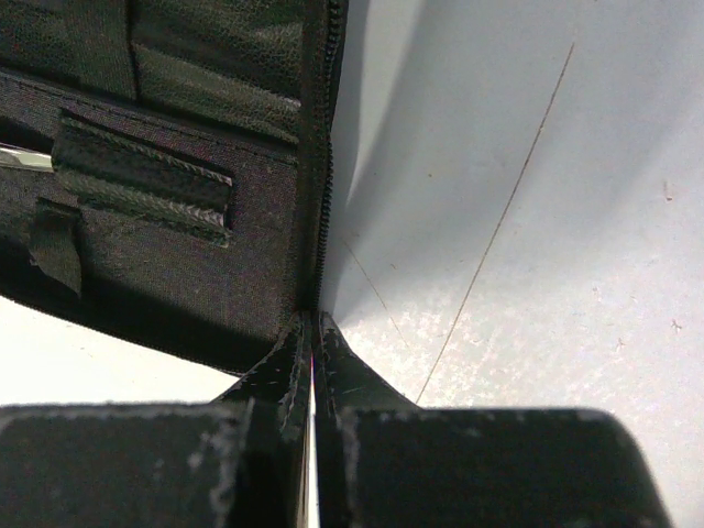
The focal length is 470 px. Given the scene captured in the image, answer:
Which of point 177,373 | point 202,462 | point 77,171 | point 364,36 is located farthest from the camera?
point 177,373

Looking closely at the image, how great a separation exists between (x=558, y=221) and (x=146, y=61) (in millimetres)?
104

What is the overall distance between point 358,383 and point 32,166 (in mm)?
123

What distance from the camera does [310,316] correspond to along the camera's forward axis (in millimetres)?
136

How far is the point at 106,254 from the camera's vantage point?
0.152m

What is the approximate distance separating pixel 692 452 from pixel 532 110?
10.7 centimetres

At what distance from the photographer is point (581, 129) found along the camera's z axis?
10.0cm

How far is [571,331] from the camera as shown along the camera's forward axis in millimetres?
126

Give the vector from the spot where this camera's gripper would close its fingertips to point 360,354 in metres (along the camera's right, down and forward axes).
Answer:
(0.015, 0.012, 0.005)

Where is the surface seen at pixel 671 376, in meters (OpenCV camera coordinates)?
(0.081, 0.029, 0.125)

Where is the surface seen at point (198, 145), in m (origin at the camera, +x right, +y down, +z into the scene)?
(-0.040, -0.031, 0.120)

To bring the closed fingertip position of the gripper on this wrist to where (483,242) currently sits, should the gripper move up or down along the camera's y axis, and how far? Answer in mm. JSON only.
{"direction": "up", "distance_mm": 23}

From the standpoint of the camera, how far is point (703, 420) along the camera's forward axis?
0.130 metres

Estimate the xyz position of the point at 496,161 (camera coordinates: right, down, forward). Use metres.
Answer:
(0.032, -0.023, 0.108)

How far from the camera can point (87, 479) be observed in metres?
0.030

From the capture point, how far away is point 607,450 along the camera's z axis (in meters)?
0.034

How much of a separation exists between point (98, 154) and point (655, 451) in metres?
0.178

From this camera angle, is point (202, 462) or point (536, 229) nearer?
point (202, 462)

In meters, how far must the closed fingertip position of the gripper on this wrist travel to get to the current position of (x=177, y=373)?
0.079

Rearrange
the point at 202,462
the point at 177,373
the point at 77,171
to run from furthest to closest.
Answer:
1. the point at 177,373
2. the point at 77,171
3. the point at 202,462

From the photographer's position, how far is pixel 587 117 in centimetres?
9.8

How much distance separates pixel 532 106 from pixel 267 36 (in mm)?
58

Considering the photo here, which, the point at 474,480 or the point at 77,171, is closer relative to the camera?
the point at 474,480

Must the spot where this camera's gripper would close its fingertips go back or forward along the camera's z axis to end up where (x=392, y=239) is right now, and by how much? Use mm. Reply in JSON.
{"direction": "back", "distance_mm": 22}

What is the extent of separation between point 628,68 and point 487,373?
8.6 centimetres

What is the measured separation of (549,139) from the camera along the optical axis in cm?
10.2

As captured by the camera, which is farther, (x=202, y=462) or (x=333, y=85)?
(x=333, y=85)
